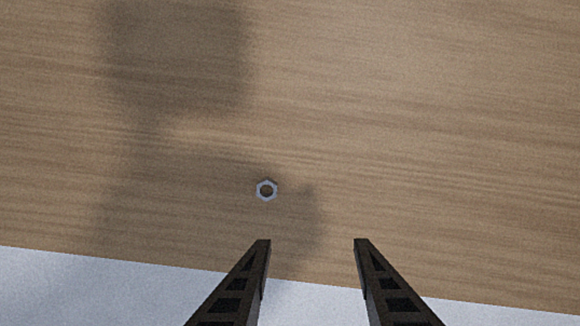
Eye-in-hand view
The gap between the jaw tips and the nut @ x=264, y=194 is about 101 mm.
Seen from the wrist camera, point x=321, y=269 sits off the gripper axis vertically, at 77 mm down.
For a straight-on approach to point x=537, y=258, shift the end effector 157 mm right and 70 mm down.
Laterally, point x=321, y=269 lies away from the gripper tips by 8 mm right.
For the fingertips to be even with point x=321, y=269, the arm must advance 99 mm.
